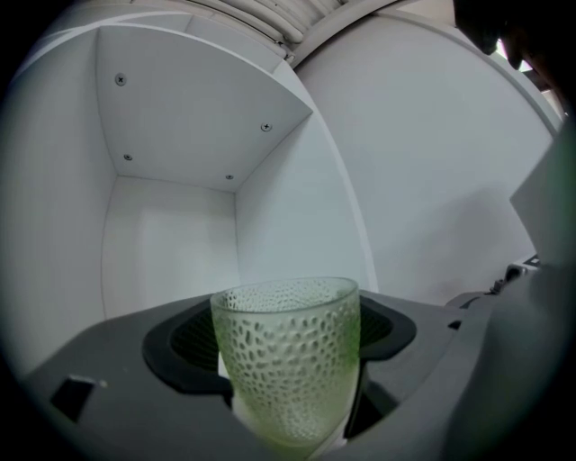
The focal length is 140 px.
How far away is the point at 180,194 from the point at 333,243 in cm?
27.8

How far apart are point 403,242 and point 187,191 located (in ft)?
1.808

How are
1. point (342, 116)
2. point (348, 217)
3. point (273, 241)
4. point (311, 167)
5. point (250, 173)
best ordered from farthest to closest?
point (342, 116), point (250, 173), point (273, 241), point (311, 167), point (348, 217)

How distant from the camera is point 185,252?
0.206 m

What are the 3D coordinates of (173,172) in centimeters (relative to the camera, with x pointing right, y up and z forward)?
(-20.0, 10.0, 18.4)

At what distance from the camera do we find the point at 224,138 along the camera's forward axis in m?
0.156

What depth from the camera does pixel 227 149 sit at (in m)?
0.177

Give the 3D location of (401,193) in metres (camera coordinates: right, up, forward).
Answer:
(0.337, 0.109, 0.328)

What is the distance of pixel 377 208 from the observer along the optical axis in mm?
384

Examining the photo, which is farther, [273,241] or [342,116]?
[342,116]

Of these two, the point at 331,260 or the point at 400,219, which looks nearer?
the point at 331,260

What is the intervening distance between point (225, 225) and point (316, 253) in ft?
0.695

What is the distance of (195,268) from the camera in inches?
8.31

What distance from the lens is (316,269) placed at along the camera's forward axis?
0.136 metres

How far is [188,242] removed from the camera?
8.38 inches

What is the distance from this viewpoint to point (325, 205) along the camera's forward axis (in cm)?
13.2

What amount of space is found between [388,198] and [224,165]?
1.456ft
